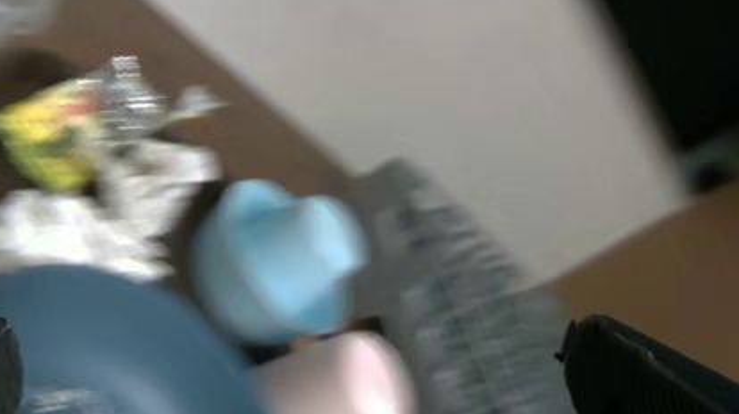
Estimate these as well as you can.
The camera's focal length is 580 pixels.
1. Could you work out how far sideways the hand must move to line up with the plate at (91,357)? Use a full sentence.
With respect to the gripper tips, the lateral displacement of the plate at (91,357) is 9.2 cm to the left.
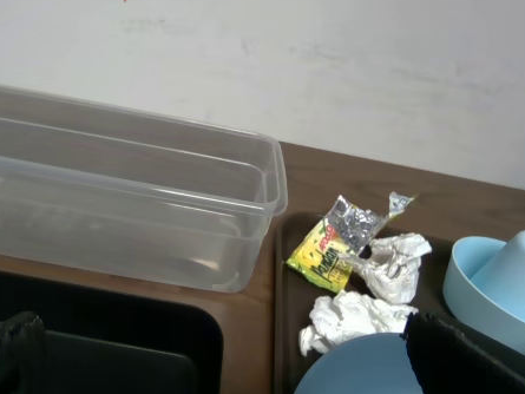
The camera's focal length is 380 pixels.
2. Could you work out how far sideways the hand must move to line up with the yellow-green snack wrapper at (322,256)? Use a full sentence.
With respect to the gripper tips, the lateral displacement of the yellow-green snack wrapper at (322,256) is 9.8 cm to the right.
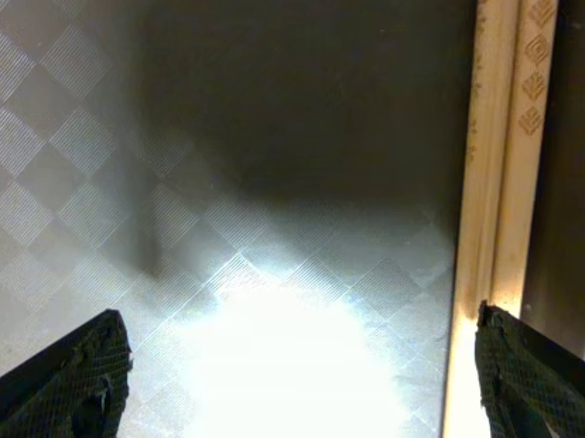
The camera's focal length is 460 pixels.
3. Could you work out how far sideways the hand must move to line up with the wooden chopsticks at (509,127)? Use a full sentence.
With respect to the gripper tips, the lateral displacement of the wooden chopsticks at (509,127) is 4.7 cm to the right.
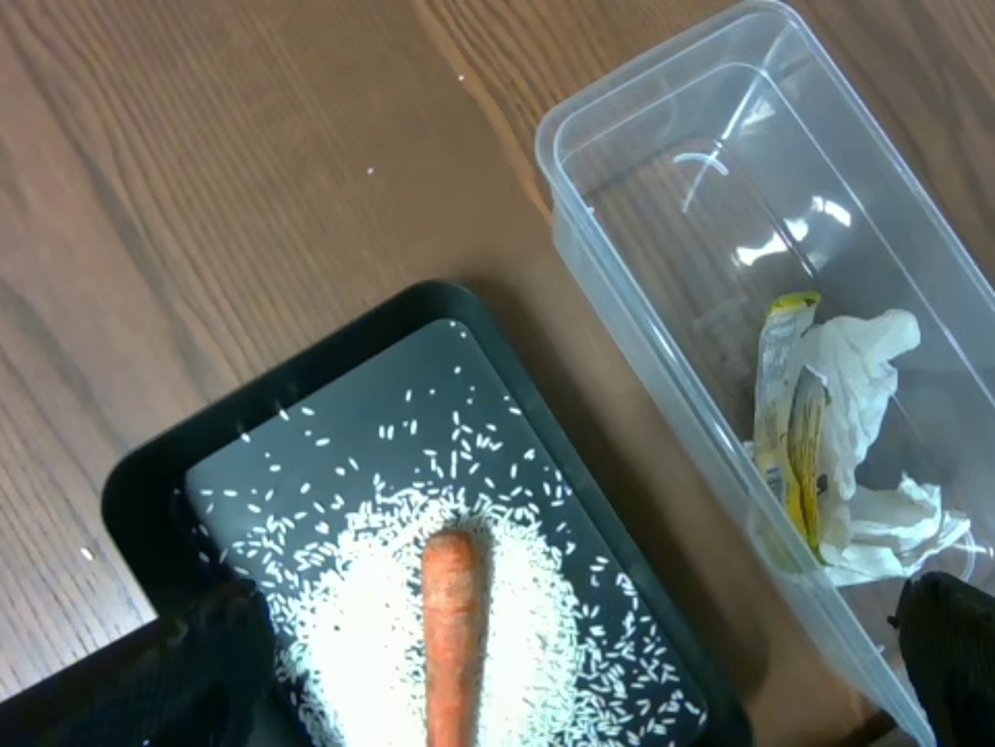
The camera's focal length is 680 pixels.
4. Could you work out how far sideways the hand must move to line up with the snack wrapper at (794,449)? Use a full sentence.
With respect to the gripper tips, the lateral displacement of the snack wrapper at (794,449) is 9.5 cm to the right.
